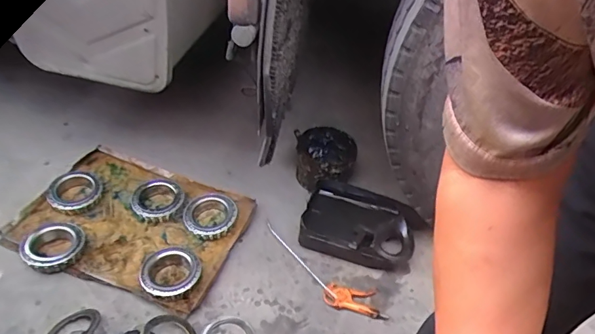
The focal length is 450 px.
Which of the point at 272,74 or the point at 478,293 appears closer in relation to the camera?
the point at 478,293

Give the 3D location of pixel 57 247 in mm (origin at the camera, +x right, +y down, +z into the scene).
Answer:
(-589, 199, 1113)

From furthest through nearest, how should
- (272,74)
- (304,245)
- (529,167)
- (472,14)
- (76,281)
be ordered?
(304,245)
(76,281)
(272,74)
(529,167)
(472,14)

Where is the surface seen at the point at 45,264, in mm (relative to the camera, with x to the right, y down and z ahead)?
(-593, 229, 1065)

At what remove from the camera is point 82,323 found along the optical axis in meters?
0.971

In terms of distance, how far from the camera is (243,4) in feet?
2.758

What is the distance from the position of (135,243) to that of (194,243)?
0.148m

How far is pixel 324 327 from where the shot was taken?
1038 mm

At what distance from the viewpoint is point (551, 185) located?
319 mm

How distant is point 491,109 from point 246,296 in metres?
0.912

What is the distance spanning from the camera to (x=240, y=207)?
1.242 meters

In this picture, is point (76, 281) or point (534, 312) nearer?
point (534, 312)

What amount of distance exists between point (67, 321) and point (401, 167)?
2.646 ft

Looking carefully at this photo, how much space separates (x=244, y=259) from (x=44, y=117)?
2.495ft

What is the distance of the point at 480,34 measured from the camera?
0.848 ft

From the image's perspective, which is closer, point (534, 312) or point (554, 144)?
point (554, 144)

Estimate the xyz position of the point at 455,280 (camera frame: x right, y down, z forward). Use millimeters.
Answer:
(116, 84, 333)

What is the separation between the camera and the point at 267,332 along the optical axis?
1.019 meters

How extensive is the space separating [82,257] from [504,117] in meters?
1.078

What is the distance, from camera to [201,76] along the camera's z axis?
45.98 inches

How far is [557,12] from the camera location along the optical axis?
0.220 m

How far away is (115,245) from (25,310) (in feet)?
0.765

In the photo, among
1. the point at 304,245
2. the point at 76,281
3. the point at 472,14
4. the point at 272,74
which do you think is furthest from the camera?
the point at 304,245
